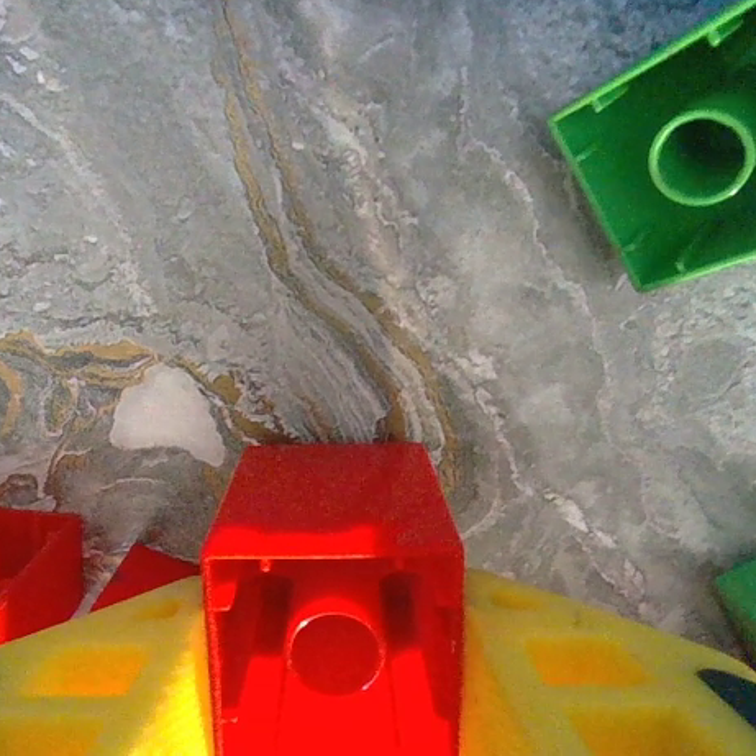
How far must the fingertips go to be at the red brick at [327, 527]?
17 millimeters
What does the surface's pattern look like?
It is grey and marbled, with wavy white and golden-brown veins.
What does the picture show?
Yellow gripper fingers hold a red toy block above a grey stone-patterned surface, with other red and green pieces around it.
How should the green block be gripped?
By its outer side walls.
